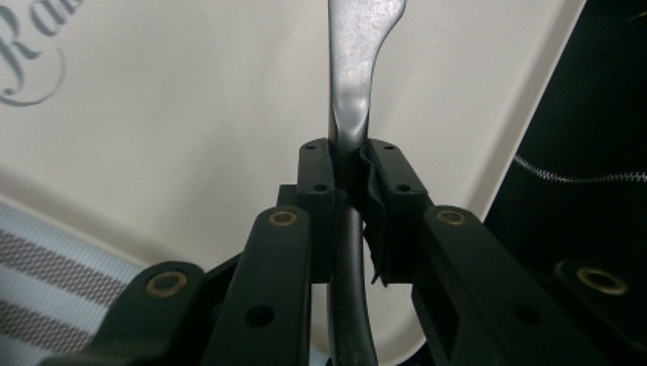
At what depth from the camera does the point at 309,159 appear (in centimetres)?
10.1

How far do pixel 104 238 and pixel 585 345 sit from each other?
14.5cm

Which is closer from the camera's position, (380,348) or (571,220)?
(380,348)

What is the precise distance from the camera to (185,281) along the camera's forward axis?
0.200ft

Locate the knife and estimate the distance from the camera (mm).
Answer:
[351,84], 102 mm

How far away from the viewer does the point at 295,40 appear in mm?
158

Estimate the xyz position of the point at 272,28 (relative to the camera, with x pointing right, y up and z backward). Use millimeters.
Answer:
(-24, 73, -155)

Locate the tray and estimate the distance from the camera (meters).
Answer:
[154, 153], 0.138 meters

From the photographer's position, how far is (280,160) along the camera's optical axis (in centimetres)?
15.5

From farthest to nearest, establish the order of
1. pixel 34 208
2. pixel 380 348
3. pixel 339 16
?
pixel 380 348 → pixel 34 208 → pixel 339 16

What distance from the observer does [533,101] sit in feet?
0.626

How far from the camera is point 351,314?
3.83 inches

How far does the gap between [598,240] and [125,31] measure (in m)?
0.288

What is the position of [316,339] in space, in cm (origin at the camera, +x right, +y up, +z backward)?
(-0.3, -7.5, -15.9)

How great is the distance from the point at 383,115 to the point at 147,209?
12.0 centimetres

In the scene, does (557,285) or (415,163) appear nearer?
(557,285)

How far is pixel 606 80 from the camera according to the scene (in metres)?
0.224

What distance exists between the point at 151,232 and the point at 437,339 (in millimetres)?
117

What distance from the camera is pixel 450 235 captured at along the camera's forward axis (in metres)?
0.071
